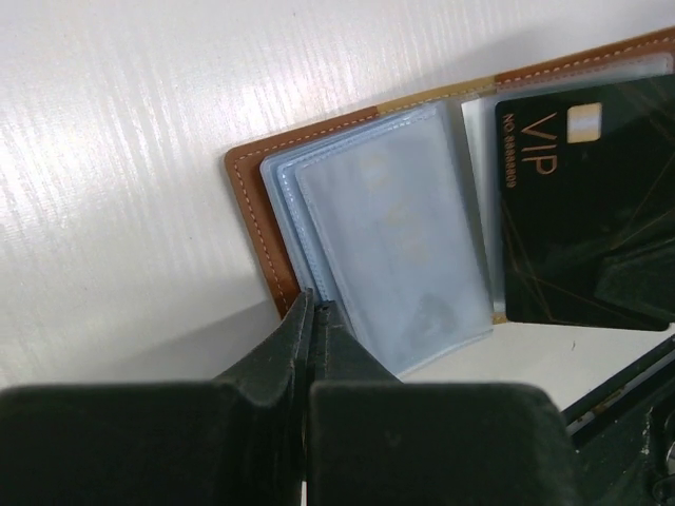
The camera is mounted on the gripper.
Would the black credit card seen at (580,200) be right of centre in a horizontally flipped copy of this image?
Answer: No.
To set a cup down as far from the black credit card seen at (580,200) as possible, which side of the image should it go on, right or left?
Answer: Left.
